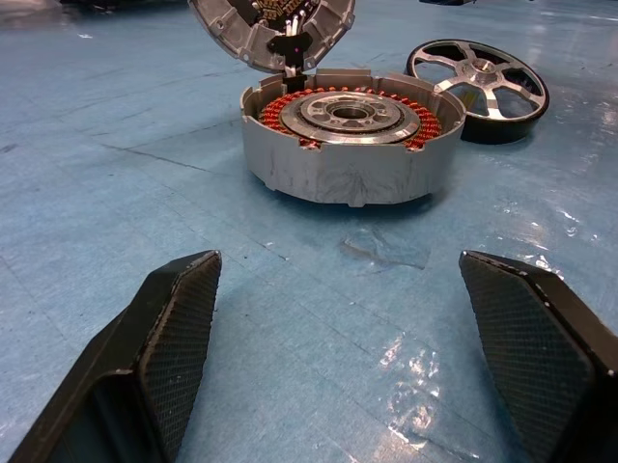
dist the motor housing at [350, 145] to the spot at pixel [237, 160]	3.1 inches.
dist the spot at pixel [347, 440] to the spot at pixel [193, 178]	5.1 inches.
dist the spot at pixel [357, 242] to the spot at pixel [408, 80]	3.8 inches.
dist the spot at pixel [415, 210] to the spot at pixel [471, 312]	2.1 inches.
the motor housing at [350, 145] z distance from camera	4.9 inches.
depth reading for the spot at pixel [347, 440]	3.4 inches.
